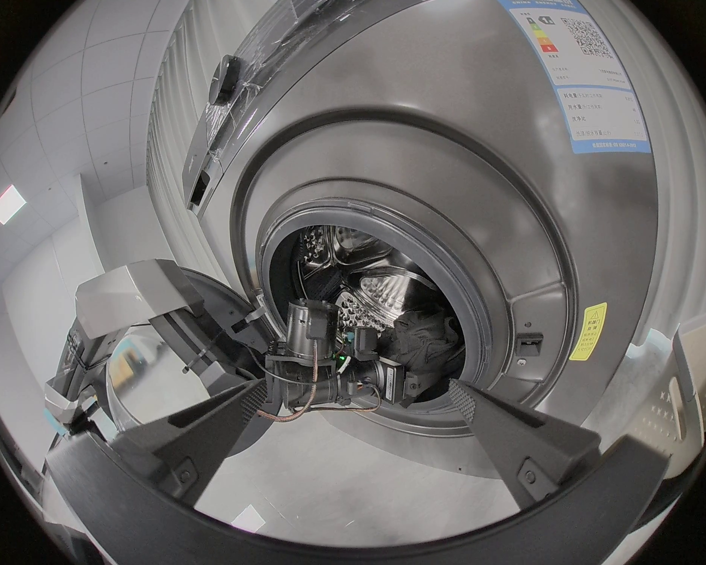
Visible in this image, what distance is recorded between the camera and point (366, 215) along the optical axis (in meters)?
0.145

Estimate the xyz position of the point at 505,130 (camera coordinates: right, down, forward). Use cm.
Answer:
(8.0, -8.0, 6.8)

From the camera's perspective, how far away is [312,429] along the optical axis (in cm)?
57.6

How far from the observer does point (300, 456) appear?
485 millimetres

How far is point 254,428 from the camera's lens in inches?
13.01

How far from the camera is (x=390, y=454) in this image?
414 millimetres

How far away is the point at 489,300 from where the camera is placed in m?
0.128

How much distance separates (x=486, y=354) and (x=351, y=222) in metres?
0.163

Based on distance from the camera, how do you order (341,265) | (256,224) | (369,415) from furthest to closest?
(341,265) > (369,415) > (256,224)

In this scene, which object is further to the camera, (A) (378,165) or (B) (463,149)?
(A) (378,165)

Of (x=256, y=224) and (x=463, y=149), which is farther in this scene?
(x=256, y=224)

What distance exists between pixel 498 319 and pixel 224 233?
37.4cm

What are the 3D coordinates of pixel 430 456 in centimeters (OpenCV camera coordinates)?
(16.0, 35.9, 30.0)

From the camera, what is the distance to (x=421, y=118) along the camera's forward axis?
0.291ft

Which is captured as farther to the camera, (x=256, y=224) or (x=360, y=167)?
(x=256, y=224)

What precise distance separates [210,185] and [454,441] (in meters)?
0.546

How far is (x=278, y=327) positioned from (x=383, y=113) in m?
0.354

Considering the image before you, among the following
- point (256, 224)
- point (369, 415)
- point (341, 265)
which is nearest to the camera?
point (256, 224)

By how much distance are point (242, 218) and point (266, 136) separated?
5.33 inches

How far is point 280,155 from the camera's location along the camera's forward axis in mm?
162

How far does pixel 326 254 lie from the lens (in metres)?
0.593

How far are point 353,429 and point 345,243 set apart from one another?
0.529 metres

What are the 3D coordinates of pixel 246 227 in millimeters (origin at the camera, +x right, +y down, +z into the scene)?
(-154, -79, 254)
